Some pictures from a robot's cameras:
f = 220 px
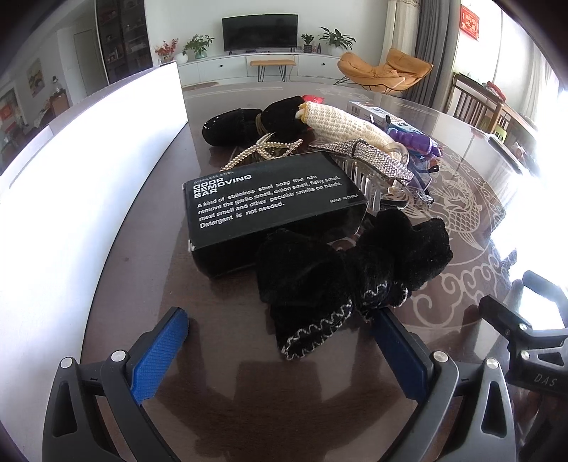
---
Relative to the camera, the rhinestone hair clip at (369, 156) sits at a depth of 11.5 centimeters.
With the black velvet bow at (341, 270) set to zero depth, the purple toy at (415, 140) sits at 6.2 centimeters.
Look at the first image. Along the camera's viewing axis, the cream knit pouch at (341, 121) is 15.1 centimeters out.
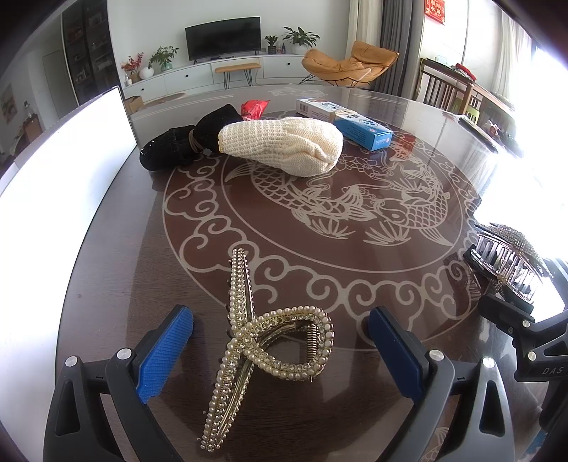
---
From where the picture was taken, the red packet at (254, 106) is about 23.2 centimeters away.
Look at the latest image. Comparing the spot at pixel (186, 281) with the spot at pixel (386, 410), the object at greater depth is the spot at pixel (186, 281).
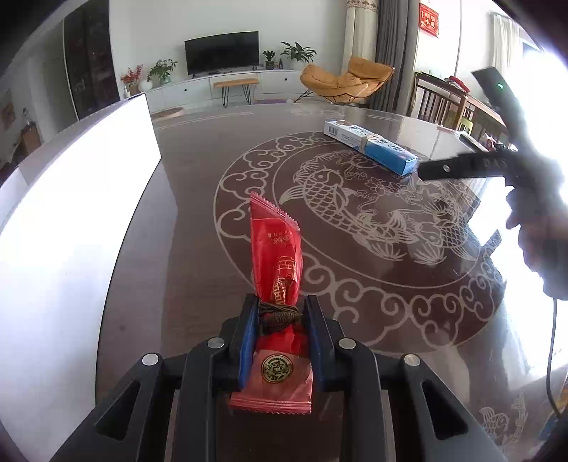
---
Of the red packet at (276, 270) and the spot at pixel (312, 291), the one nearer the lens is the red packet at (276, 270).
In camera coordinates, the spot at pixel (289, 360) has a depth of 8.4 centimeters.
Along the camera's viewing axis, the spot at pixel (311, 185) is 20.8 centimeters out.
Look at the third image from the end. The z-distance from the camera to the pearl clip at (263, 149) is 16.1 centimeters.
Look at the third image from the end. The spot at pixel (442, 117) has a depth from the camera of 36.8 centimeters.
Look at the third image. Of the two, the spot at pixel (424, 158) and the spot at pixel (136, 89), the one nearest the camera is the spot at pixel (424, 158).
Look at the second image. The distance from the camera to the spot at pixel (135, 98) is 174.4 centimeters.
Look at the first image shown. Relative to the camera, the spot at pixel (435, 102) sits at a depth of 152.6 centimeters.
